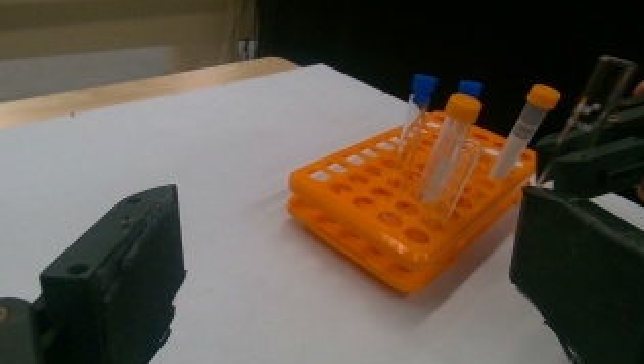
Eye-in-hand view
Q: how far the surface at (166, 254) from the surface at (501, 140)
Give it in centimetres.
A: About 43.2 cm apart.
Q: does the surface at (501, 140) sit further than 100 cm away from the lens
Answer yes or no.
A: no
Q: Depth estimate for the surface at (101, 11), please. Give it in centimetres.
A: Maybe 153.7 cm.
